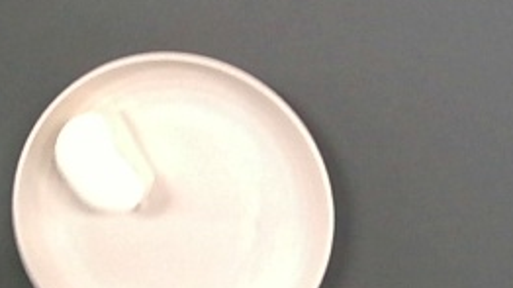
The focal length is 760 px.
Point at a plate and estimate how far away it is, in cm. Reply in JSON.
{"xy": [188, 281], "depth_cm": 48.3}
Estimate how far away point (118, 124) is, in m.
0.47
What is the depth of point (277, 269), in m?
0.47
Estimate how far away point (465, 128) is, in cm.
46.0
